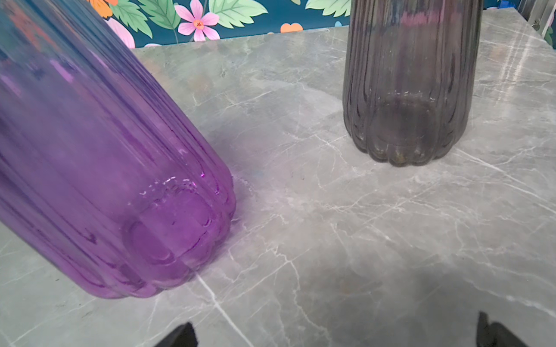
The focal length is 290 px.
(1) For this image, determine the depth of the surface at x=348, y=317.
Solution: About 164 millimeters
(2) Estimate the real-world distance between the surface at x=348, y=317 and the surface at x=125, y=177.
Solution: About 142 millimeters
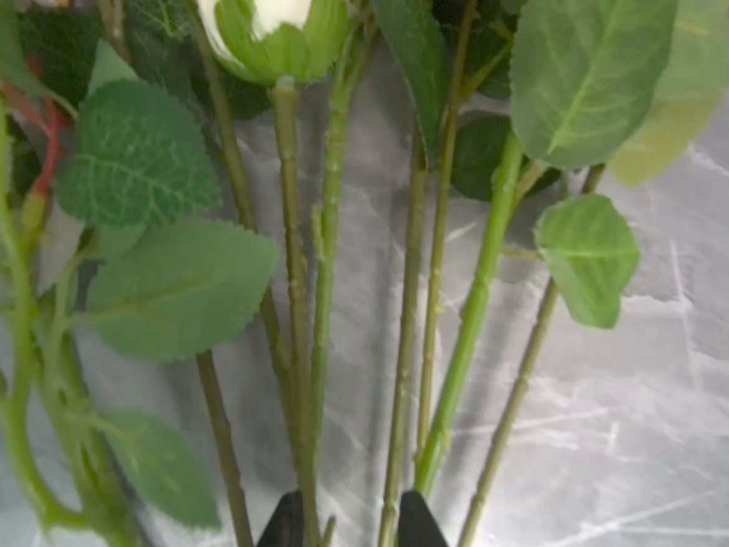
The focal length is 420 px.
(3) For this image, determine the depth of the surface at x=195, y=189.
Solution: About 78 millimeters
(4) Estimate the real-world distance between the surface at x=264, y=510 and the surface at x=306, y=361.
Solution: About 46 millimeters
